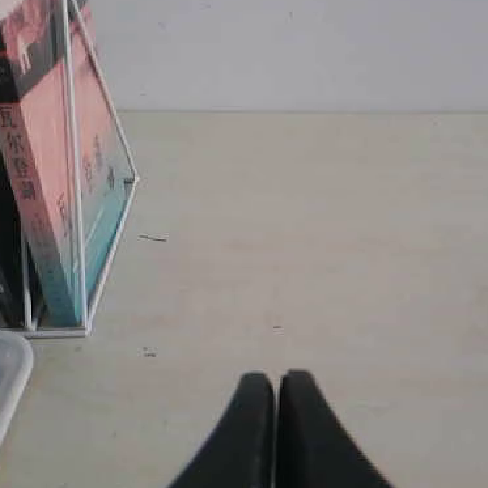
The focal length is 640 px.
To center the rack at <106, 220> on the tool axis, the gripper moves 124 mm to the left and 76 mm down.
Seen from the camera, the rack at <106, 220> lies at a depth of 472 mm.
